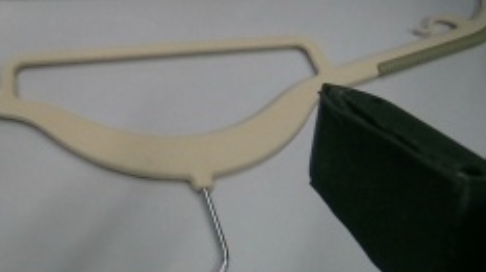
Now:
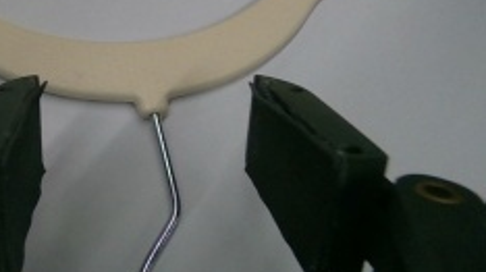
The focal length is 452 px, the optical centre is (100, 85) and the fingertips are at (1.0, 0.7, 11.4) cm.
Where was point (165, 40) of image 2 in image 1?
[207, 134]
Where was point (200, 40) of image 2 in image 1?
[233, 134]
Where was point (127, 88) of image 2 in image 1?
[184, 169]
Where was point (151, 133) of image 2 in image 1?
[203, 203]
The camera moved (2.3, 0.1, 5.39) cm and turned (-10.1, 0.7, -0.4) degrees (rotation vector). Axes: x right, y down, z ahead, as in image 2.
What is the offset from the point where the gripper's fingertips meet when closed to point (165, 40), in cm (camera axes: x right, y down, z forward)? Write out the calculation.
Match in image 1: (207, 134)
Lens distortion: small
Without the rotation = (207, 134) rotated by (10.1, -0.7, 0.4) degrees = (201, 55)
Parallax in x = 201 - 165 = 36 px
Pixels from centre = 201 - 100 = 101 px
Depth = (focal length * move right - pixels from centre * move ahead) / parallax = (452 * 2.3 - 101 * 5.39) / 36 = (1039.6 - 544.39) / 36 = 495.21 / 36 = 13.8 cm
Right of the camera = (x - centre x) * depth / focal length = (165 - 100) * 13.8 / 452 = 2.0 cm
Down from the camera = (y - centre y) * depth / focal length = (40 - 85) * 13.8 / 452 = -1.4 cm
Offset = (right, down, depth) - fingertips = (2.0, -1.4, 13.8) - (1.0, 0.7, 11.4) = (1.0, -2.1, 2.4) cm
Between the fingers? no
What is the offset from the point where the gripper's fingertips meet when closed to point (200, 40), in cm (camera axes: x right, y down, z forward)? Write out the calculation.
Match in image 1: (233, 134)
Lens distortion: small
Without the rotation = (233, 134) rotated by (10.1, -0.7, 0.4) degrees = (226, 55)
Parallax in x = 226 - 200 = 26 px
Pixels from centre = 226 - 100 = 126 px
Depth = (focal length * move right - pixels from centre * move ahead) / parallax = (452 * 2.3 - 126 * 5.39) / 26 = (1039.6 - 679.14) / 26 = 360.46 / 26 = 13.9 cm
Right of the camera = (x - centre x) * depth / focal length = (200 - 100) * 13.9 / 452 = 3.1 cm
Down from the camera = (y - centre y) * depth / focal length = (40 - 85) * 13.9 / 452 = -1.4 cm
Offset = (right, down, depth) - fingertips = (3.1, -1.4, 13.9) - (1.0, 0.7, 11.4) = (2.1, -2.1, 2.5) cm
Between the fingers? no
